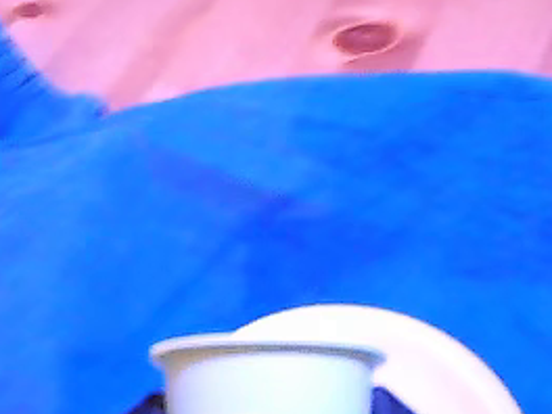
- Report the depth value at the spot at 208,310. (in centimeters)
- 28.8 centimetres
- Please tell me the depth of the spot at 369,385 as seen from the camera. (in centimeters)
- 11.7 centimetres
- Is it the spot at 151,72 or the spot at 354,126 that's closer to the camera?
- the spot at 354,126
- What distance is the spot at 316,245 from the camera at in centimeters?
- 30.6 centimetres
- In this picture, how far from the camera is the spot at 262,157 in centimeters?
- 30.4 centimetres
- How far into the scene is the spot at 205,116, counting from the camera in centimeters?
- 30.6 centimetres
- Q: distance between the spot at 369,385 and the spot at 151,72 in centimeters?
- 28.7 centimetres
